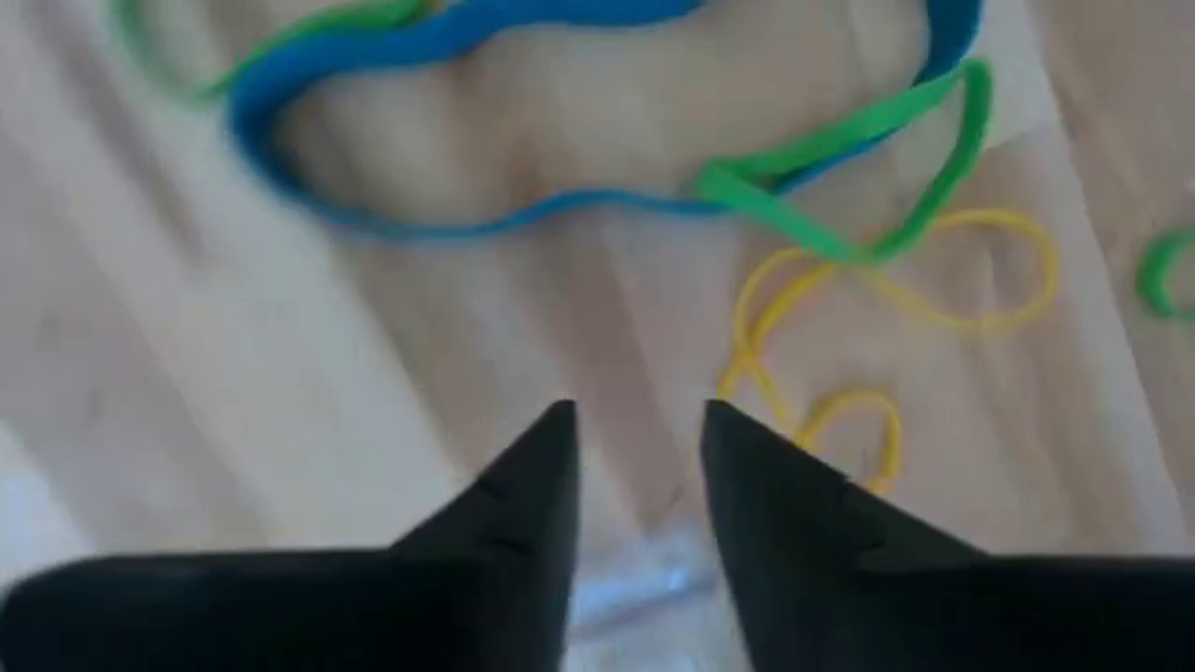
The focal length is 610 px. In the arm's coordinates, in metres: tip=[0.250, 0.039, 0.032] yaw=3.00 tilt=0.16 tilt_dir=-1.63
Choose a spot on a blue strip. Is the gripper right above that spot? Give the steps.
Blue strip: at (346, 53)
Spot straight below the gripper: (639, 375)
Error right in the picture ≈ -0.066 m
Error up in the picture ≈ 0.074 m
Picture right, in the arm's axes = (cos(yaw), sin(yaw)) = (cos(3.00), sin(3.00)) = (-0.990, 0.141)
Picture up, in the arm's axes = (-sin(yaw), cos(yaw)) = (-0.141, -0.990)
Move = error right × picture right + error up × picture up = -0.066 × (-0.990, 0.141) + 0.074 × (-0.141, -0.990) = (0.055, -0.083) m
New position = tip + move = (0.250, 0.039) + (0.055, -0.083) = (0.305, -0.044) m
Distance to move = √(0.055² + (-0.083)²) = 0.100 m
Lined up (within 0.02 m)? 0.100 ≥ 0.02, so no
